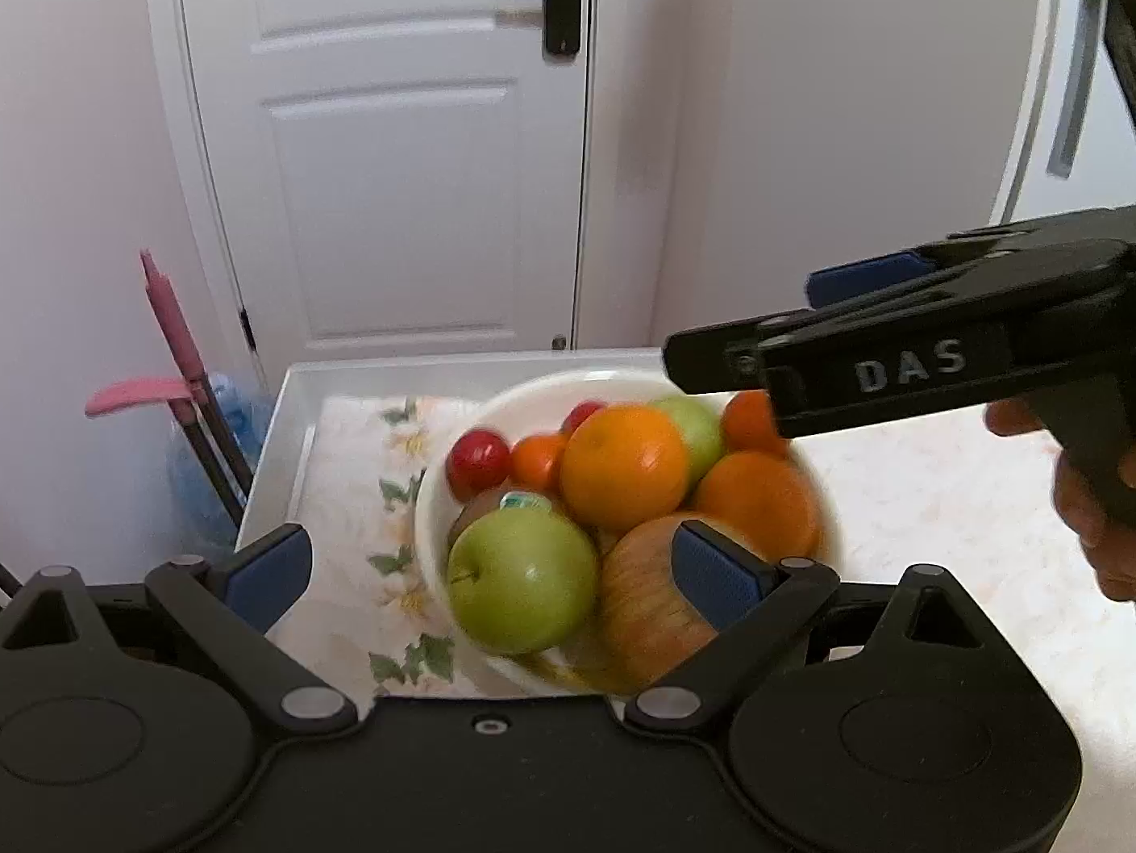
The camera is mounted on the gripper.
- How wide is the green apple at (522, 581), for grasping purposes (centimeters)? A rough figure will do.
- 5 centimeters
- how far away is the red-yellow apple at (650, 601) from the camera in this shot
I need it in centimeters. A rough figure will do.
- 19 centimeters
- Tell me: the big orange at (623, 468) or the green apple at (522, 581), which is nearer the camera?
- The green apple
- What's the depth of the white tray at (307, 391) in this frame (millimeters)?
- 338 millimeters
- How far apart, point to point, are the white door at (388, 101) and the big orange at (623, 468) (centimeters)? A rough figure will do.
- 100 centimeters
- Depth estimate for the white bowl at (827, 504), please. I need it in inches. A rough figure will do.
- 10 inches
